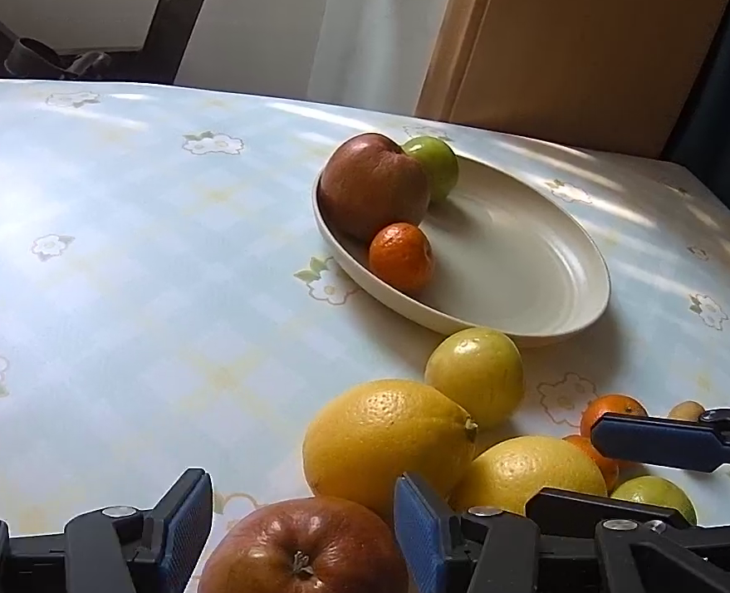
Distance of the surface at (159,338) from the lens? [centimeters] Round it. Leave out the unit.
28
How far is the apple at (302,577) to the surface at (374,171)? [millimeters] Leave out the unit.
238
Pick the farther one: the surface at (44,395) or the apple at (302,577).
surface at (44,395)
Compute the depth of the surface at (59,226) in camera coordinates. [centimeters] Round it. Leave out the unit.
33
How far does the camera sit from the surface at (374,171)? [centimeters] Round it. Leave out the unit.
34
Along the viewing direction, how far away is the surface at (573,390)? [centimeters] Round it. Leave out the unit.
33
